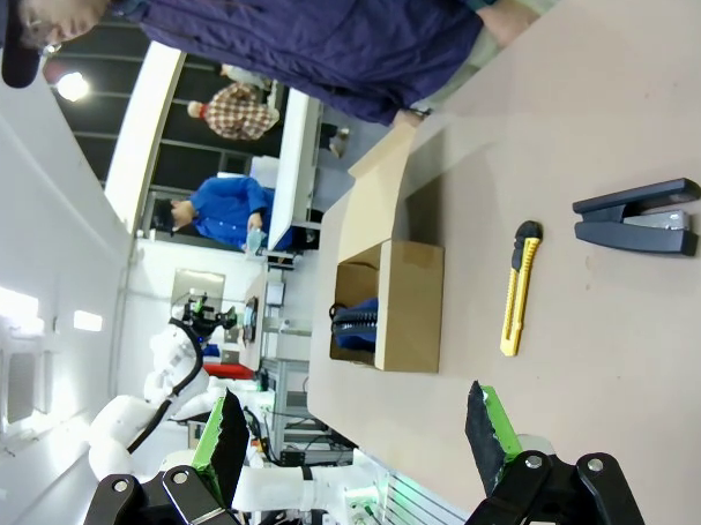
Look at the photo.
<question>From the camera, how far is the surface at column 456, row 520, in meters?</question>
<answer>Looks like 0.652 meters.</answer>
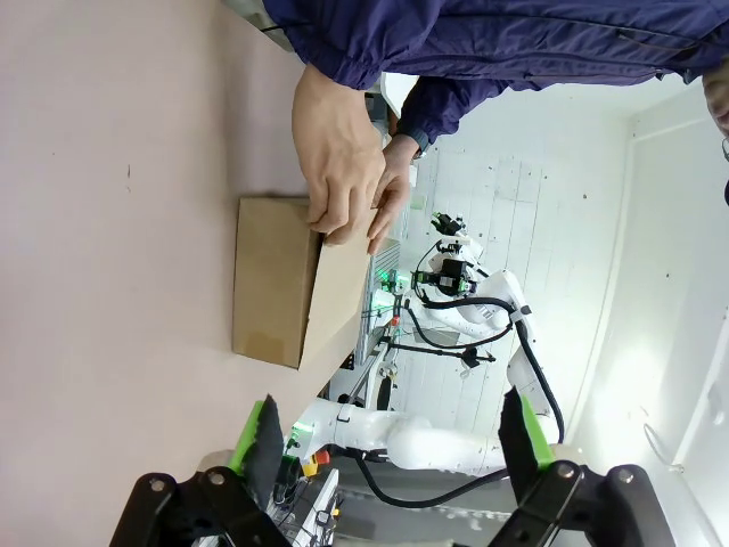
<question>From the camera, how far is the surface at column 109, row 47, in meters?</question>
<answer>Looks like 0.210 meters.</answer>
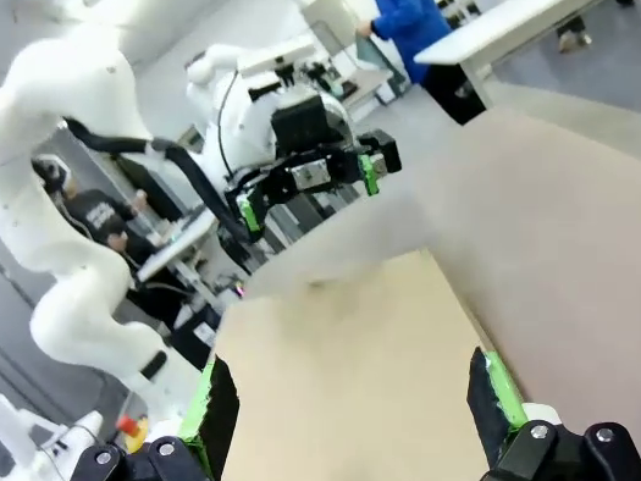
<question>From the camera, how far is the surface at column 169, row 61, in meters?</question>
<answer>Looks like 5.275 meters.</answer>
